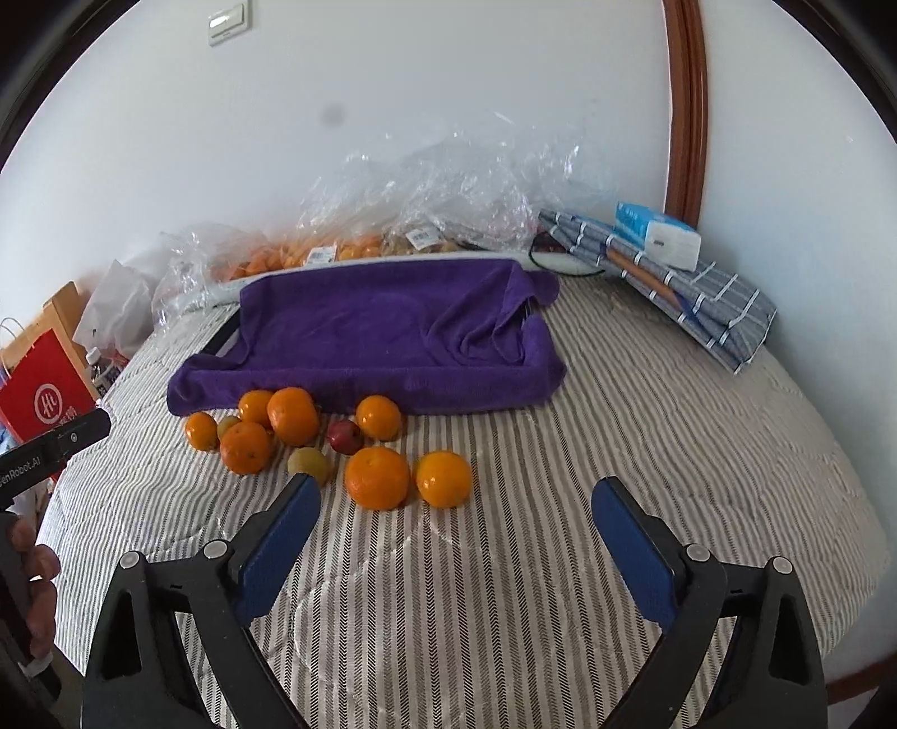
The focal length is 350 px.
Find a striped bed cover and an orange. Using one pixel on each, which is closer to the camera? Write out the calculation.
Striped bed cover: pixel (493, 611), depth ≈ 14.9 cm
Orange: pixel (375, 476), depth ≈ 19.1 cm
Depths: 14.9 < 19.1
Answer: striped bed cover
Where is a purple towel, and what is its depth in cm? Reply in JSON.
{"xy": [443, 337], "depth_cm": 31.7}
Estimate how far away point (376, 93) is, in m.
0.392
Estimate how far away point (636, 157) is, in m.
0.471
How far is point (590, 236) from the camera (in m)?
0.374
